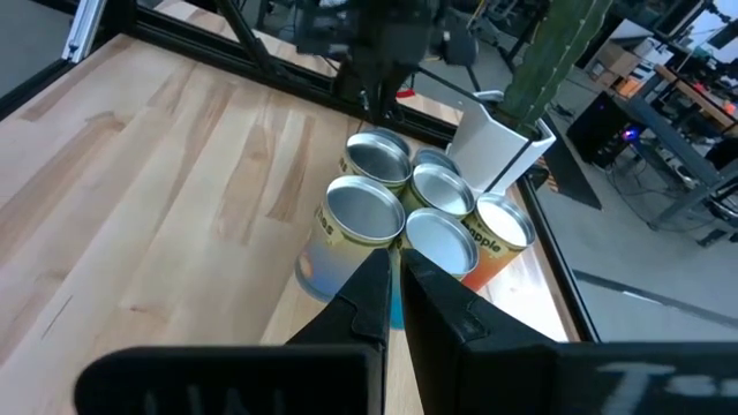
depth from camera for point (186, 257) 36 centimetres
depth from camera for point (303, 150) 53 centimetres
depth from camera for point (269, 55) 61 centimetres
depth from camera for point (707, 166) 263 centimetres
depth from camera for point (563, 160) 307 centimetres
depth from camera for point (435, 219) 32 centimetres
